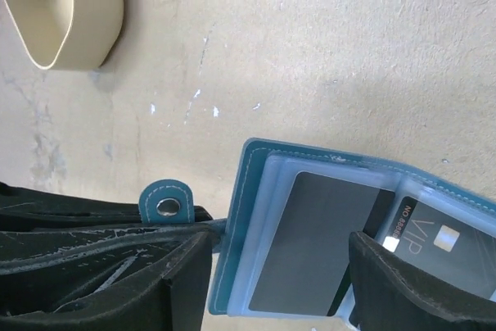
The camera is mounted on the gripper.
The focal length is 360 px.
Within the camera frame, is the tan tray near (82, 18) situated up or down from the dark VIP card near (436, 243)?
Up
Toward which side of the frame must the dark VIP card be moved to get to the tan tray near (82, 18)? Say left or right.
Left
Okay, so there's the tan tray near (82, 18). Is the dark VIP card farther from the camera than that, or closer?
Closer
